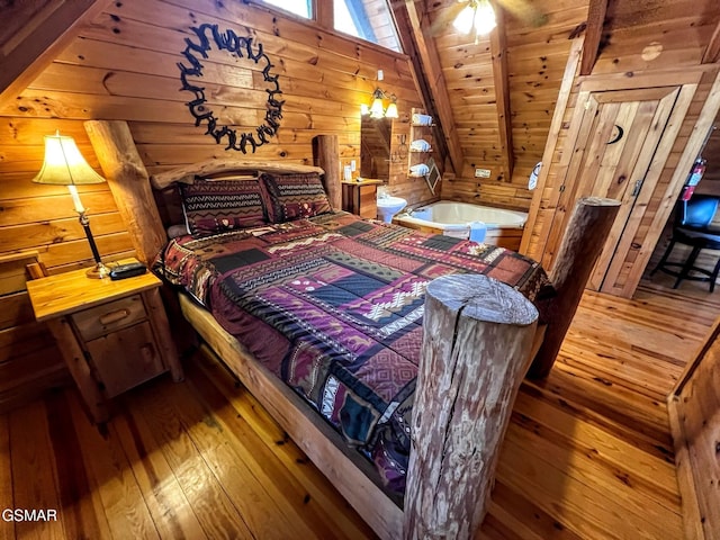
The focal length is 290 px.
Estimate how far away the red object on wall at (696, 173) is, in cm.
237.5
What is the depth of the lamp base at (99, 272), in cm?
149.1
